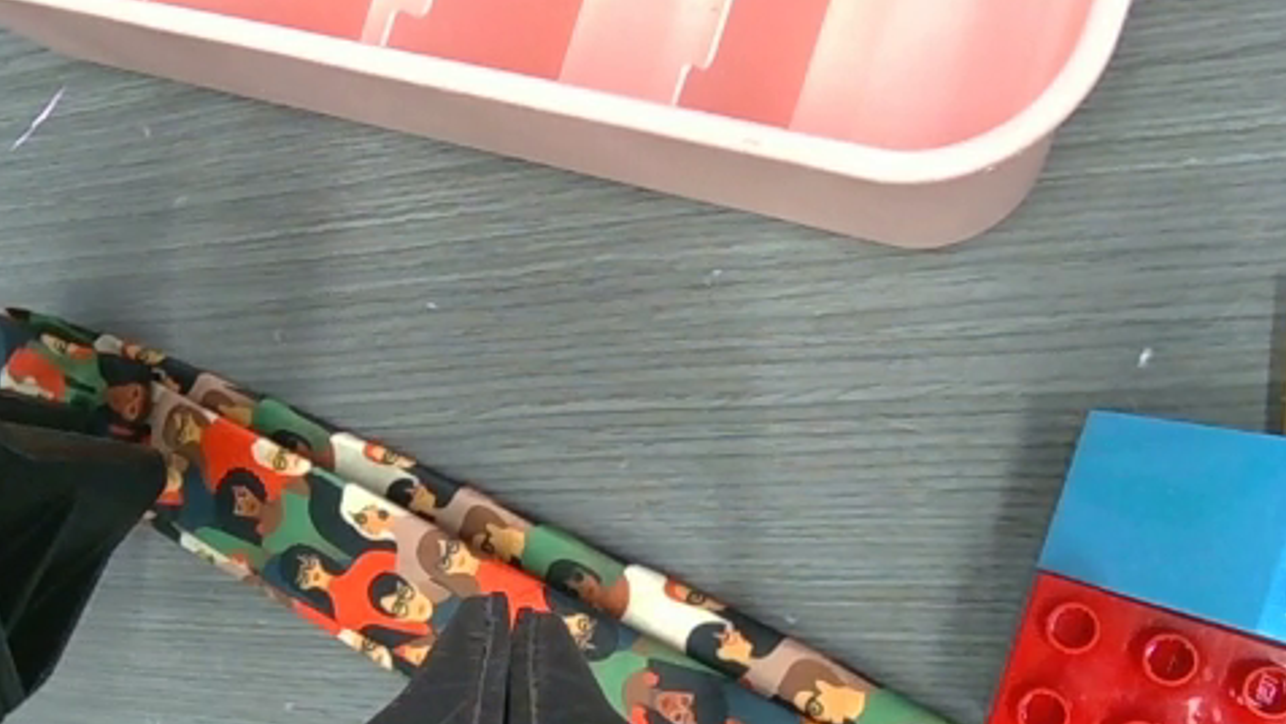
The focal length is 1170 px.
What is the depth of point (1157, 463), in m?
0.204
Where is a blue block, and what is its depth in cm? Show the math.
Position in the image: (1244, 528)
Edge pixels: (1207, 618), (1263, 435)
Size in pixels = √((1263 − 1207)² + (618 − 435)²) = 191 px
Real size ≈ 3.1 cm
Distance = focal length × real size / size in pixels = 1170 × 3.1 / 191 = 19.0 cm
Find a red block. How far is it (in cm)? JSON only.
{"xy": [1157, 701], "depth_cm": 20.1}
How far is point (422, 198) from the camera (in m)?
0.305
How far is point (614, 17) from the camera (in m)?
0.285
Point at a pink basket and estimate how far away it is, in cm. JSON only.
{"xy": [790, 33], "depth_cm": 26.0}
